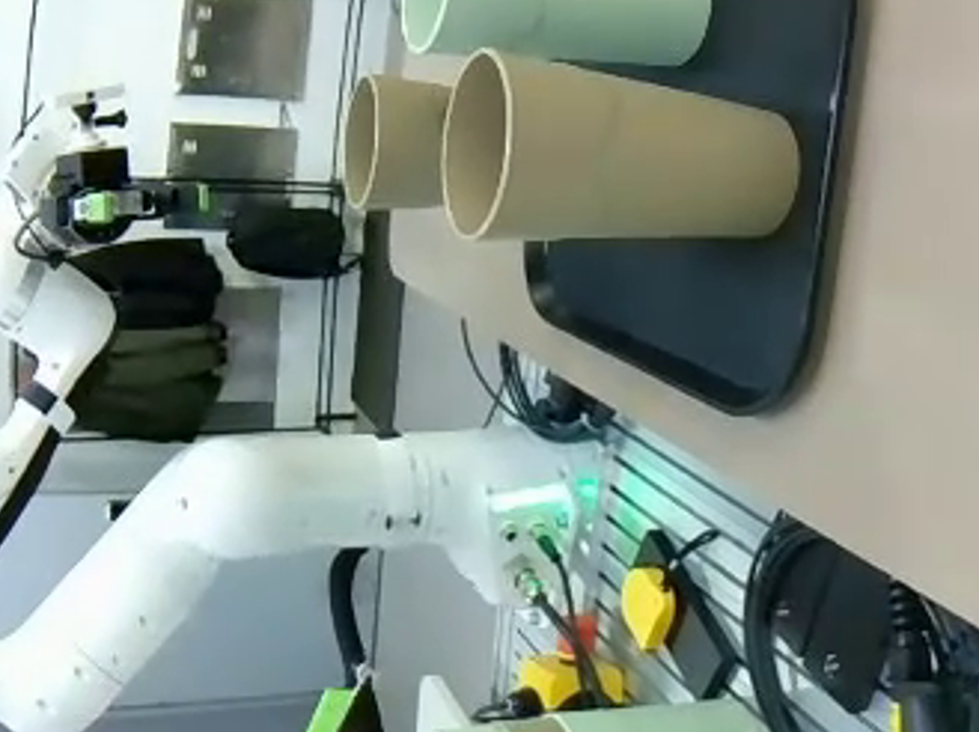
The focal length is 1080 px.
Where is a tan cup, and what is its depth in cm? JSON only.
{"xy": [557, 153], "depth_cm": 44.3}
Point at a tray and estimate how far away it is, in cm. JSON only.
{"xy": [715, 316], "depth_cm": 58.9}
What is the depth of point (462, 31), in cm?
52.1
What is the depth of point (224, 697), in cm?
447.0
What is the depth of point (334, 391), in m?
4.55
